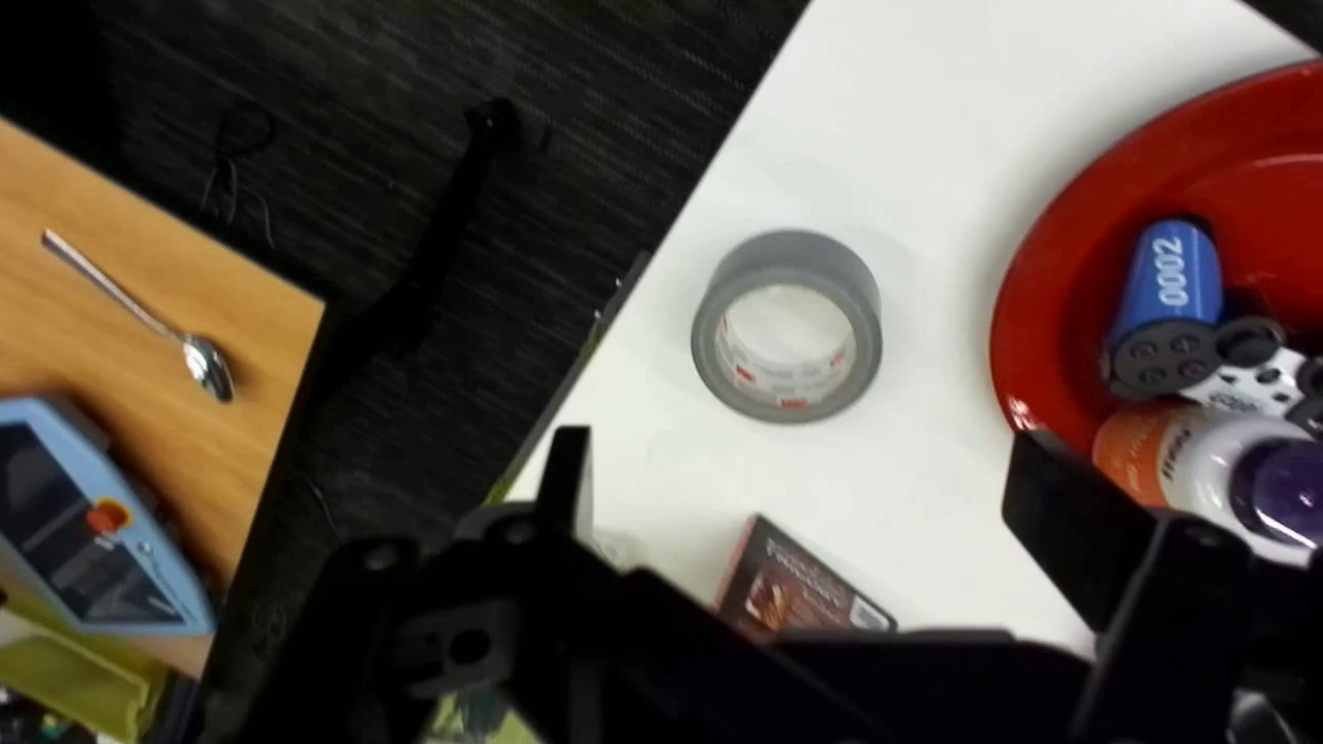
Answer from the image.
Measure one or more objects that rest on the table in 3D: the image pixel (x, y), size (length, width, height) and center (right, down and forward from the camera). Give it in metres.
gray duct tape roll: [787, 326], [0.098, 0.098, 0.048], [0.072, -0.028, 0.430] m

